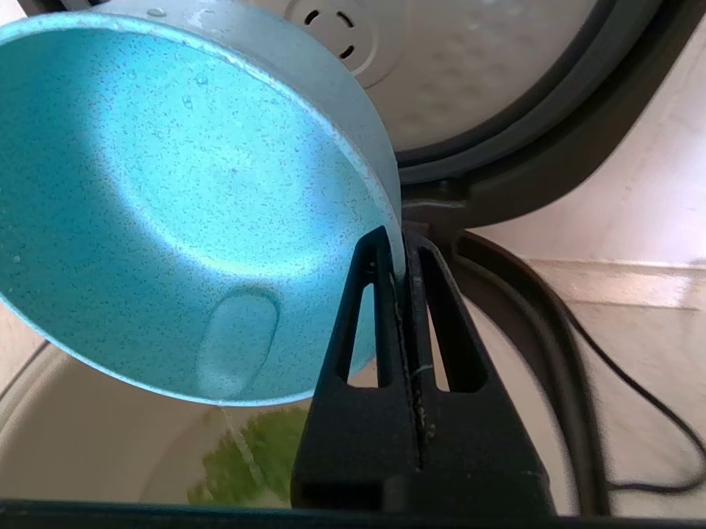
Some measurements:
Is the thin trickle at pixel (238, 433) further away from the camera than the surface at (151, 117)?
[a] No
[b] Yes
[b] Yes

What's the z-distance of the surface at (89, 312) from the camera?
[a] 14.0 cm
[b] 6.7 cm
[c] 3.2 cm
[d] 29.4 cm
[a] 14.0 cm

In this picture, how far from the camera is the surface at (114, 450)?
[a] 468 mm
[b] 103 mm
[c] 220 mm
[c] 220 mm

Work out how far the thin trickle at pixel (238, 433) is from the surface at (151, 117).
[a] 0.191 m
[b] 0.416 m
[a] 0.191 m

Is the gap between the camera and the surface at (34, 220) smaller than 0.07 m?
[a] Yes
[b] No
[b] No

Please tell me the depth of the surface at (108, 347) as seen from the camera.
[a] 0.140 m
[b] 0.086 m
[a] 0.140 m

